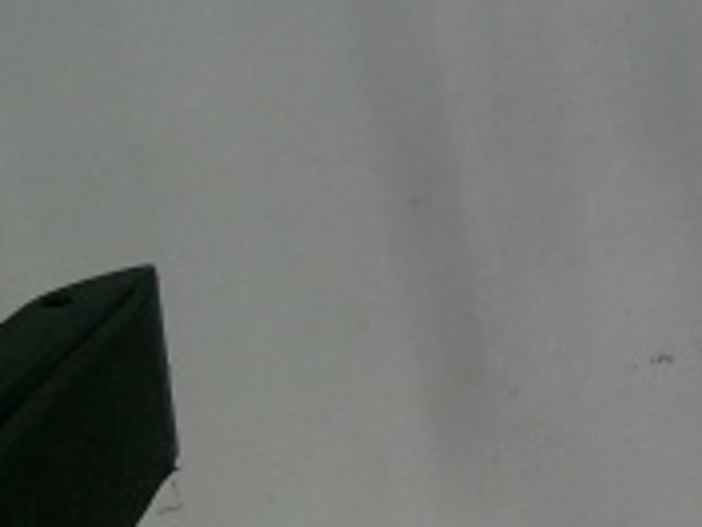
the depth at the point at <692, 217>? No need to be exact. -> Maybe 16 centimeters.
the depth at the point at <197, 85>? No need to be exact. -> Maybe 17 centimeters.
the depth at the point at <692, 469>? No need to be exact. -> Maybe 17 centimeters.
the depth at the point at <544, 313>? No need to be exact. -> Maybe 17 centimeters.
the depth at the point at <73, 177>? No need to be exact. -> Maybe 18 centimeters.
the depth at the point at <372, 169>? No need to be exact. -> Maybe 17 centimeters.
